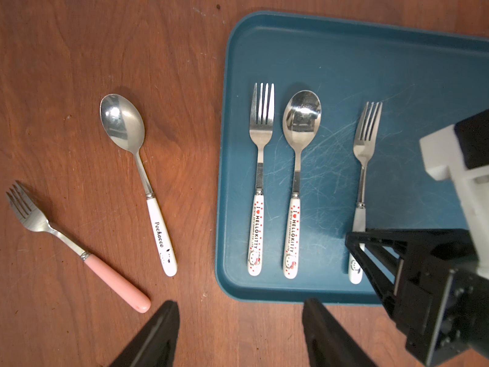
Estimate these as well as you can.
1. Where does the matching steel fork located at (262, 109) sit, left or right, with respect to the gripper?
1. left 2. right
2.
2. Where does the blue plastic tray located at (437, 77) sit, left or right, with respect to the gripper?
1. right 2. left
1.
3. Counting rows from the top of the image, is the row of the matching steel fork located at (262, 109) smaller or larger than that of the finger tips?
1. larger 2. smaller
2.
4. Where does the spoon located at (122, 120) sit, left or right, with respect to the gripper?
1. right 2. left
2.
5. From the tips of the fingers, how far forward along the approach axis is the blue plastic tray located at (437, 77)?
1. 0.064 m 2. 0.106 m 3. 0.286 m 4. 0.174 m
4.
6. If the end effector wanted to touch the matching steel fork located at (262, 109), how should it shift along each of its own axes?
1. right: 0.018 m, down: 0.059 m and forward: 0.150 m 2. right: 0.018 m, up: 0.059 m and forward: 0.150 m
2.
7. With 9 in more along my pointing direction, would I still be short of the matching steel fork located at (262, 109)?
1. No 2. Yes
1.
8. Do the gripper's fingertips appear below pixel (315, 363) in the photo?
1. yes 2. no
2.
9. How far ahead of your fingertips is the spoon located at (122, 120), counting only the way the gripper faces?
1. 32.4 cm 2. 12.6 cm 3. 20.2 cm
2.
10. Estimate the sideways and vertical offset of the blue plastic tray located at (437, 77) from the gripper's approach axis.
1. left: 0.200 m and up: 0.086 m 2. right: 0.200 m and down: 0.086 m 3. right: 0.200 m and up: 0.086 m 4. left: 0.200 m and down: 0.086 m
3.
